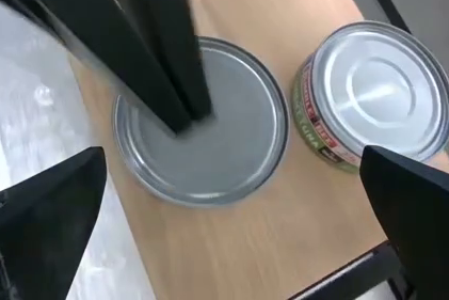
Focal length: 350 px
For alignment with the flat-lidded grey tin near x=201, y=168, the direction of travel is left.
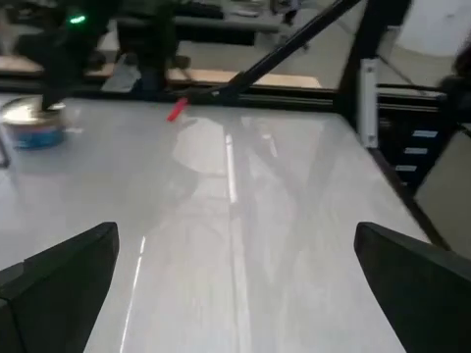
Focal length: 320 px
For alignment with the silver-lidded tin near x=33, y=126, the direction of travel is left.
